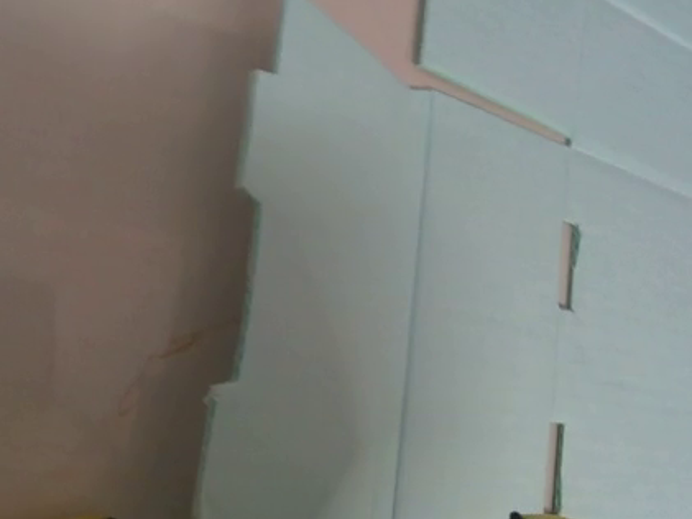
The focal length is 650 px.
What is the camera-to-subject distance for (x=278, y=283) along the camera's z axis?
109mm

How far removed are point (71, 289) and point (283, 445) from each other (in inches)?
1.67

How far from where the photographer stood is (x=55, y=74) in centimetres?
9.4

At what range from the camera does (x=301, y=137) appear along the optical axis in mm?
115

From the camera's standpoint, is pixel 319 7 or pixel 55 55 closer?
pixel 55 55

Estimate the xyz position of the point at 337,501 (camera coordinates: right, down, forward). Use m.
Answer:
(-0.001, 0.042, 0.110)

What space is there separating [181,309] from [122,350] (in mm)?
11

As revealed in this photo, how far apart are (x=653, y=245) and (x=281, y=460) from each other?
4.41 inches

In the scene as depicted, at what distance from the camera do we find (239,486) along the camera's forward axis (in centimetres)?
10.1

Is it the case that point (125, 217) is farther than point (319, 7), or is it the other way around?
point (319, 7)

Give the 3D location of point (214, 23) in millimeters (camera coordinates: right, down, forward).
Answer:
(-22, -39, 108)

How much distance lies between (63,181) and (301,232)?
0.04 metres

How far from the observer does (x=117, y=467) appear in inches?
3.58

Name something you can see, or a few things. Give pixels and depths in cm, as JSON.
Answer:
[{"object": "paper box", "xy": [484, 342], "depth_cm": 13.2}]

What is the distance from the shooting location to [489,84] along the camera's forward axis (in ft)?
0.46

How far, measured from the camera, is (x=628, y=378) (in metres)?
0.16

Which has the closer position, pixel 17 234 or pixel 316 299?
pixel 17 234

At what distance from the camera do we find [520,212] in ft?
0.47
